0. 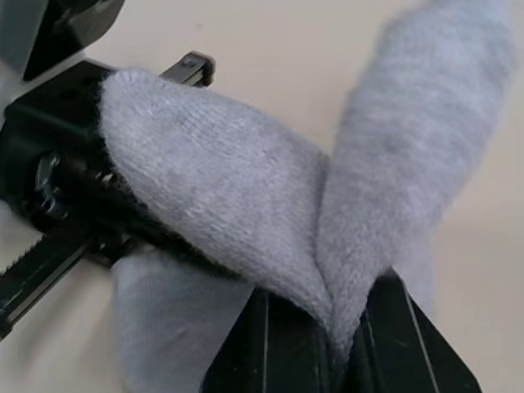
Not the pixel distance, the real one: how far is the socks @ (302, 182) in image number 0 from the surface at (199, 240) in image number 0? roughly 1.8 cm
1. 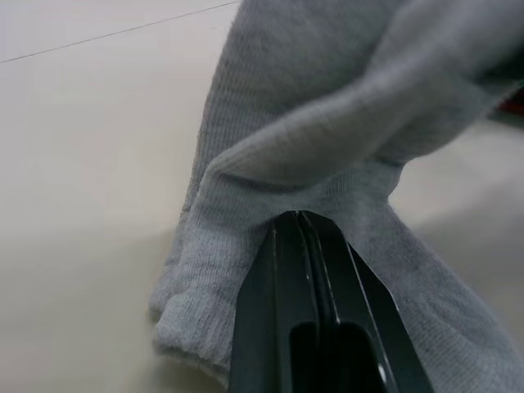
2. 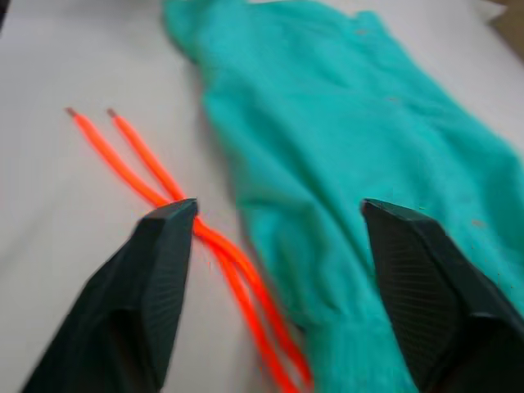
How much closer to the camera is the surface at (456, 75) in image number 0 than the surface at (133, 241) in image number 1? 2.9 cm
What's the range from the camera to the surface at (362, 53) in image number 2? roughly 32.1 cm
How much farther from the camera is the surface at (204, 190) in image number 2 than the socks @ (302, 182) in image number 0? 10.4 cm
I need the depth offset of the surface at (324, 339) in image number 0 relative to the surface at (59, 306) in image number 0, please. roughly -13.1 cm
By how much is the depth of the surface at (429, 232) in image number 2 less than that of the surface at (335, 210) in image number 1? 3.4 cm
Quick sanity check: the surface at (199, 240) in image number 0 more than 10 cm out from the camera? nope
